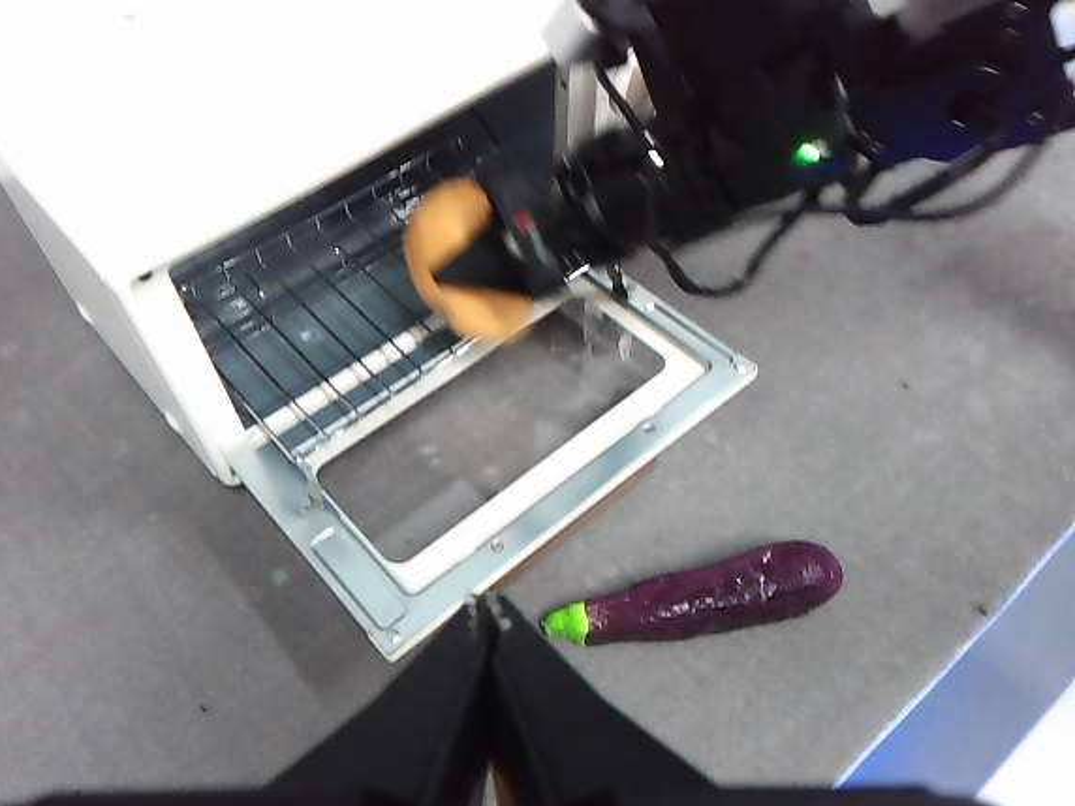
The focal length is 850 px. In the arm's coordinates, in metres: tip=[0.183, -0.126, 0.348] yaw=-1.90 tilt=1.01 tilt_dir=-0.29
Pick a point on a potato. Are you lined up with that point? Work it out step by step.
Potato: at (442, 224)
Spot straight below the gripper: below the image
Offset right in the image ≈ -0.036 m
Offset up in the image ≈ 0.323 m
Image right, in the arm's axes = (cos(yaw), sin(yaw)) = (cos(-1.90), sin(-1.90)) = (-0.323, -0.946)
Image up, in the arm's axes = (-sin(yaw), cos(yaw)) = (0.946, -0.323)
Move = offset right × image right + offset up × image up = -0.036 × (-0.323, -0.946) + 0.323 × (0.946, -0.323) = (0.317, -0.070) m
Goal = tip + move = (0.183, -0.126) + (0.317, -0.070) = (0.500, -0.196) m
Length of the move = √(0.317² + (-0.070)²) = 0.325 m
Lined up (within 0.02 m)? 0.325 ≥ 0.02, so no
